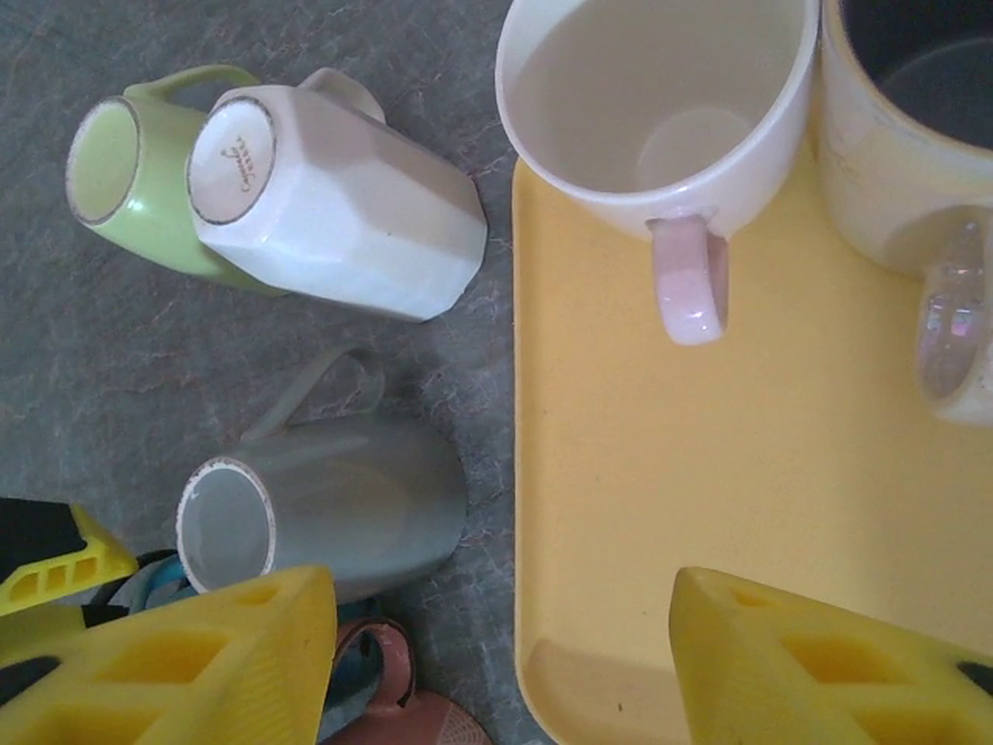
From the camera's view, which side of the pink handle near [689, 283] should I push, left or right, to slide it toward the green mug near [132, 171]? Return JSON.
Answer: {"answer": "right"}
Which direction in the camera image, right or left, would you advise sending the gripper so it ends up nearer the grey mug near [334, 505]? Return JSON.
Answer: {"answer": "left"}
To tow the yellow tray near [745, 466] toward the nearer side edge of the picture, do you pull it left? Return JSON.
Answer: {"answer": "no"}
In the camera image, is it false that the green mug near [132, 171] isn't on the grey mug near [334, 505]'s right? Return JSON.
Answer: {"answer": "no"}
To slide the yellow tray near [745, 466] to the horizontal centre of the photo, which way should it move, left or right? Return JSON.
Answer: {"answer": "left"}
